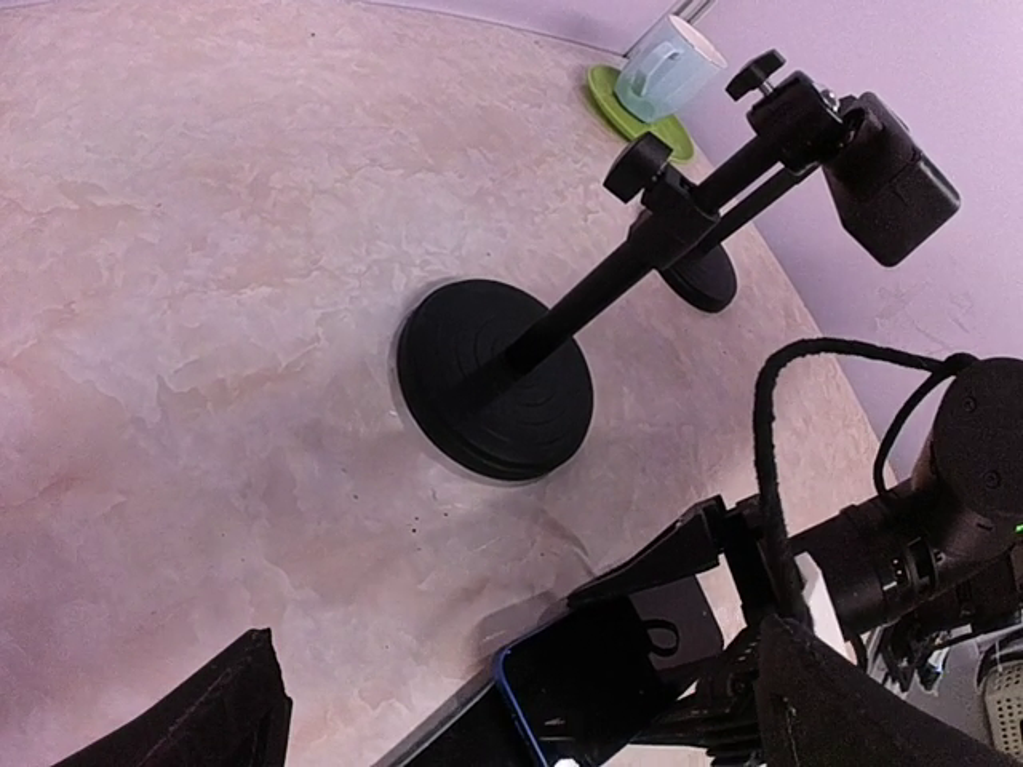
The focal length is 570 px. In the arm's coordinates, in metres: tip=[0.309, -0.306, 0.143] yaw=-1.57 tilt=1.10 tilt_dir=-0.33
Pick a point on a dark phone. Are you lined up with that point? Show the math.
Dark phone: at (581, 686)
Going straight down, the gripper lands at: (334, 673)
Offset right in the image ≈ 0.107 m
Offset up in the image ≈ -0.003 m
Image right, in the arm's axes = (cos(yaw), sin(yaw)) = (cos(-1.57), sin(-1.57)) = (0.001, -1.000)
Image up, in the arm's axes = (-sin(yaw), cos(yaw)) = (1.000, 0.001)
Move = offset right · image right + offset up · image up = 0.107 · (0.001, -1.000) + (-0.003) · (1.000, 0.001) = (-0.003, -0.107) m
Goal = tip + move = (0.309, -0.306) + (-0.003, -0.107) = (0.306, -0.413) m
Distance to move = √((-0.003)² + (-0.107)²) = 0.107 m
Lined up (within 0.02 m)? 0.107 ≥ 0.02, so no
